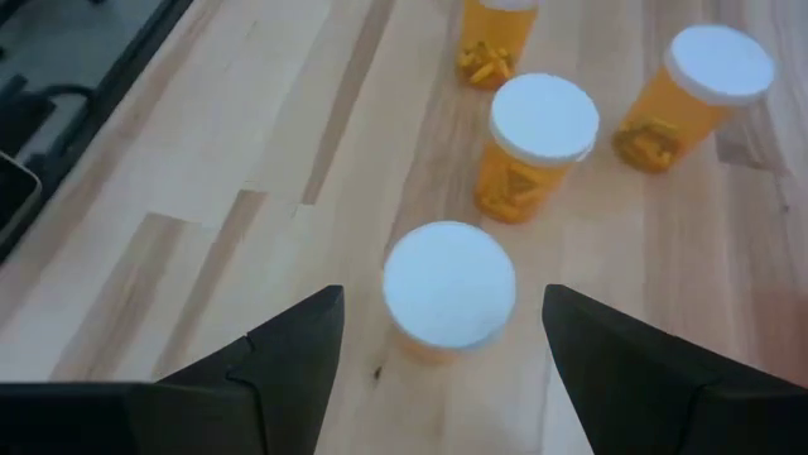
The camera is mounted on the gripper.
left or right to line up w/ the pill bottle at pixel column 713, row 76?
right
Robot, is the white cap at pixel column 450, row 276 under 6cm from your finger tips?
Yes
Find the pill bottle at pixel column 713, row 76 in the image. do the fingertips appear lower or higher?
Lower
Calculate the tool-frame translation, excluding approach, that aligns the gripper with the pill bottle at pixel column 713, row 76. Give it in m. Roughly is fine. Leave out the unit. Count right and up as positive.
[0.13, 0.06]
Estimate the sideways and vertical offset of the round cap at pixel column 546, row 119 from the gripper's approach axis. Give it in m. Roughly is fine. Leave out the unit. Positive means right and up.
[0.05, 0.04]
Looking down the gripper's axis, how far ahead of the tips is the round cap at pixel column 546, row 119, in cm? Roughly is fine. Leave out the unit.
8
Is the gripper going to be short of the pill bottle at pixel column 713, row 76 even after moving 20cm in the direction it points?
No
